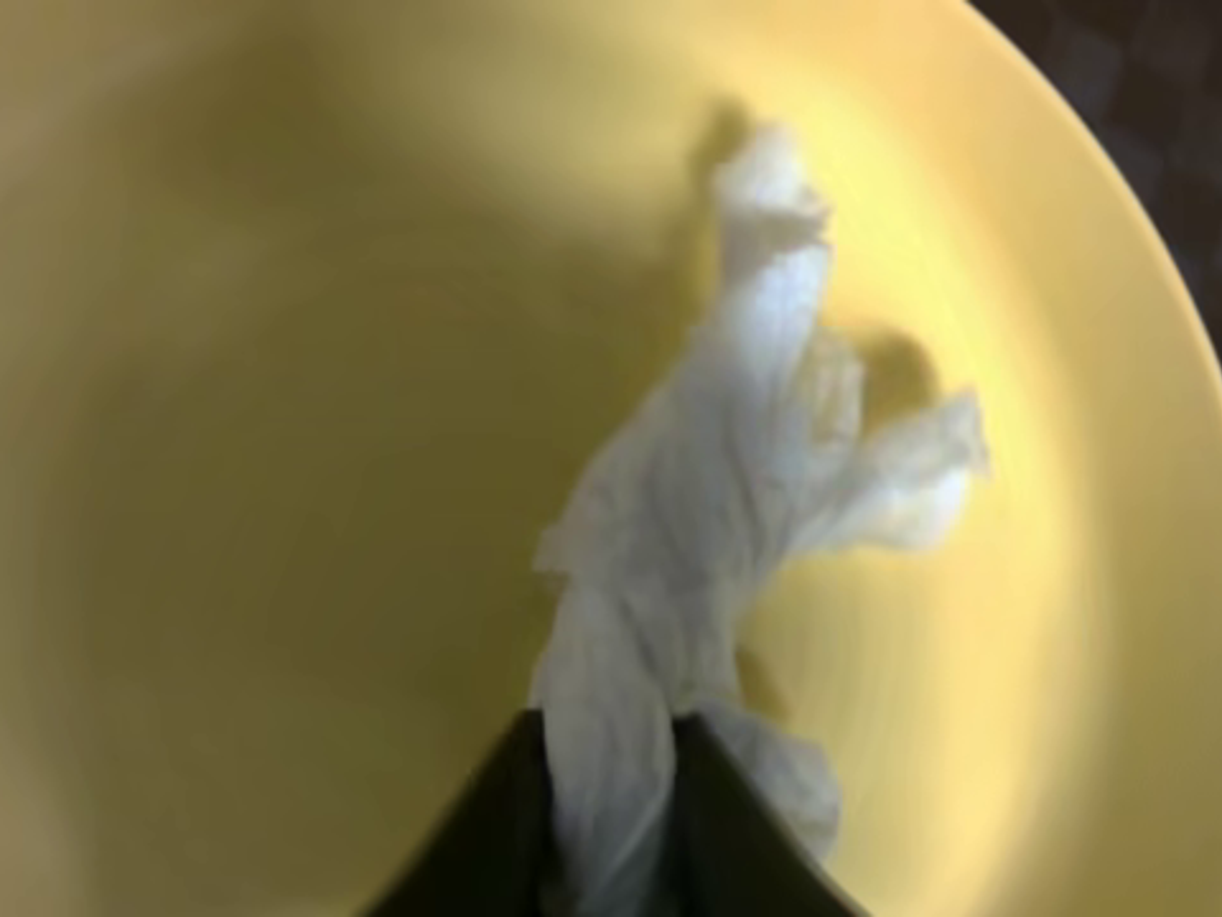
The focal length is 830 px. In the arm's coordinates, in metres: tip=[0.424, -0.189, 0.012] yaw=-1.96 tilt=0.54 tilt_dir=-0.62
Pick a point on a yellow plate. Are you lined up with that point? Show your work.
Yellow plate: pixel (240, 271)
Spot straight below the gripper: (590, 753)
Error right in the image ≈ -0.046 m
Error up in the image ≈ 0.059 m
Image right, in the arm's axes = (cos(yaw), sin(yaw)) = (cos(-1.96), sin(-1.96)) = (-0.379, -0.925)
Image up, in the arm's axes = (-sin(yaw), cos(yaw)) = (0.925, -0.379)
Move = error right * image right + error up * image up = -0.046 * (-0.379, -0.925) + 0.059 * (0.925, -0.379) = (0.072, 0.020) m
Goal = tip + move = (0.424, -0.189) + (0.072, 0.020) = (0.496, -0.169) m
Distance to move = sqrt(0.072^2 + 0.020^2) = 0.075 m
Lined up (within 0.02 m)? 0.075 >= 0.02, so no
